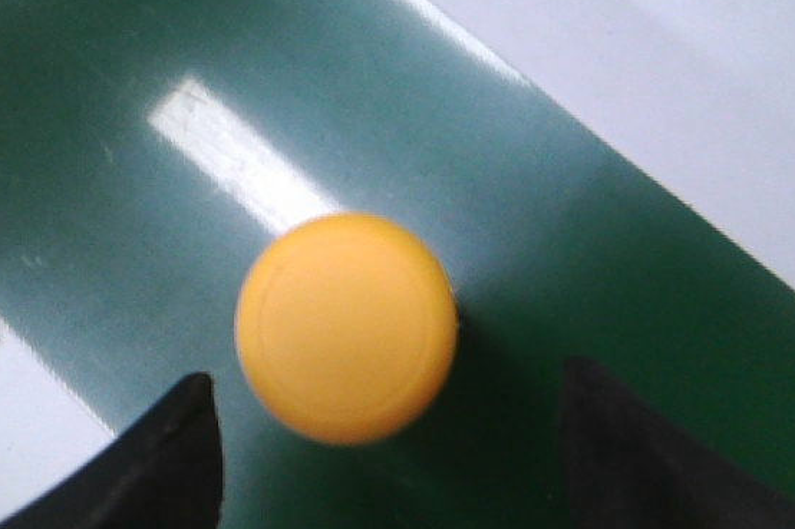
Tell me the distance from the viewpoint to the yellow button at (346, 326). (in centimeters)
12.0 cm.
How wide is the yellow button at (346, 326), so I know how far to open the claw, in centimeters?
3.9 cm.
